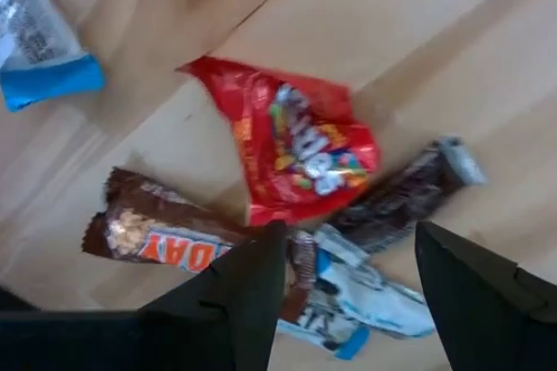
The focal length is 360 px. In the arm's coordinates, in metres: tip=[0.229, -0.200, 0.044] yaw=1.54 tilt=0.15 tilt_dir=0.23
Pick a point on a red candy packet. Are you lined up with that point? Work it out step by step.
Red candy packet: pixel (307, 148)
Spot straight below the gripper: (343, 184)
Gap right in the picture: about -0.013 m
Gap up in the picture: about 0.014 m
Picture right, in the arm's axes = (cos(yaw), sin(yaw)) = (cos(1.54), sin(1.54)) = (0.031, 1.000)
Picture up, in the arm's axes = (-sin(yaw), cos(yaw)) = (-1.000, 0.031)
Move = gap right * picture right + gap up * picture up = -0.013 * (0.031, 1.000) + 0.014 * (-1.000, 0.031) = (-0.014, -0.013) m
Goal = tip + move = (0.229, -0.200) + (-0.014, -0.013) = (0.215, -0.213) m
Length of the move = sqrt((-0.014)^2 + (-0.013)^2) = 0.019 m
Lined up (within 0.02 m)? 0.019 < 0.02, so yes
